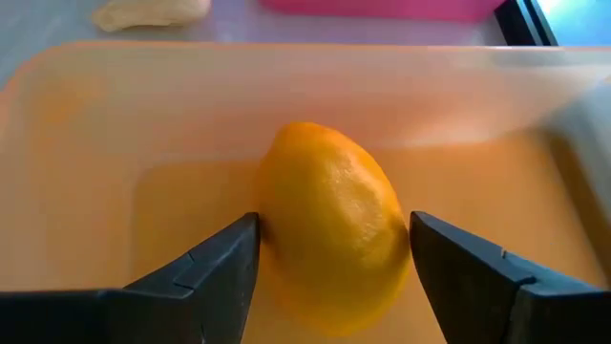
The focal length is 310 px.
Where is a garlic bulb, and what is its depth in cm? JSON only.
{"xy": [138, 15], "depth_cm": 15.8}
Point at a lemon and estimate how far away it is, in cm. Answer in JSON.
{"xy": [336, 235], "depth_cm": 9.5}
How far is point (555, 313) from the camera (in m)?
0.051
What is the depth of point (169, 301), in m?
0.049
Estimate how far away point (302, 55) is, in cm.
10.6
